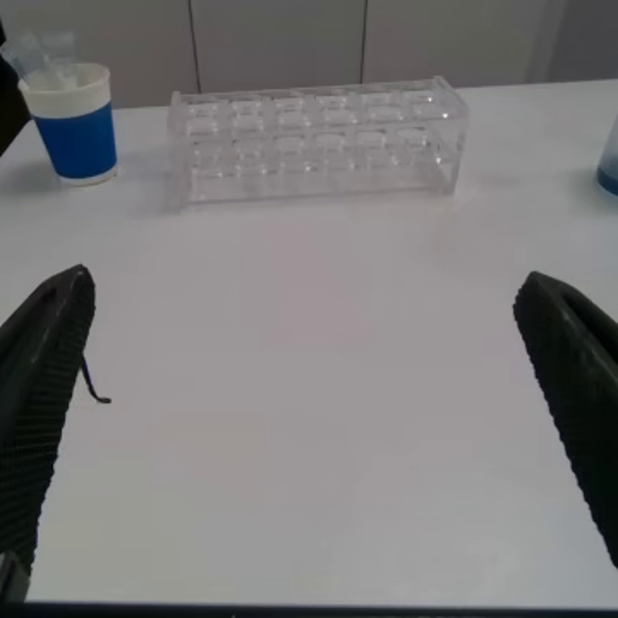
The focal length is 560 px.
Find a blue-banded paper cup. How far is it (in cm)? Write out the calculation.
Location: (74, 119)
Edges: (65, 83), (96, 182)
Apparent size = √((96 - 65)² + (182 - 83)²) = 104 px
Real size ≈ 9.0 cm
Depth = focal length × real size / apparent size = 560 × 9.0 / 104 = 48.5 cm
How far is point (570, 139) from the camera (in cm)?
53.4
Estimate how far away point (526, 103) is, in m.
0.60
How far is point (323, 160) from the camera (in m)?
0.46
